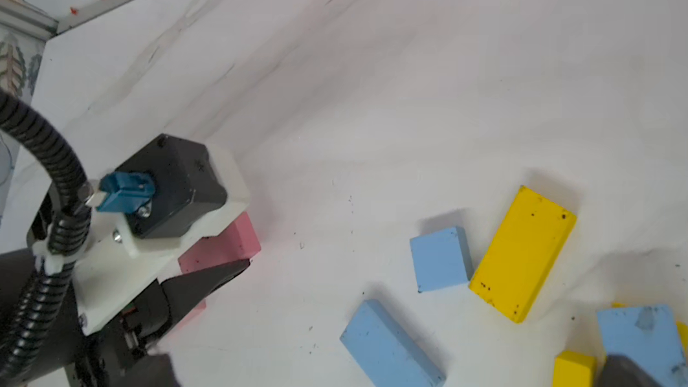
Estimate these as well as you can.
Input: Suppose the image is rotated 180 degrees. Which of the yellow brick at column 536, row 228 or the light blue brick at column 639, row 336 would end up nearer the bottom edge?
A) the yellow brick
B) the light blue brick
Output: A
Input: If the image is covered over from the top downward, is the light blue brick at column 639, row 336 hidden before the yellow brick at column 536, row 228?
A) yes
B) no
Output: B
Input: If someone pokes the left side of the blue square block at column 441, row 252 from the camera's perspective, does it slide closer or farther with respect to the light blue brick at column 639, row 336?
A) farther
B) closer
Output: B
Input: Turning the camera which way, right or left, would fail to move the light blue brick at column 639, row 336 toward the centre of the frame?
A) left
B) right
Output: A
Input: Would pushing the yellow brick at column 536, row 228 toward the gripper mean moving it leftward in the camera's view?
A) yes
B) no
Output: A
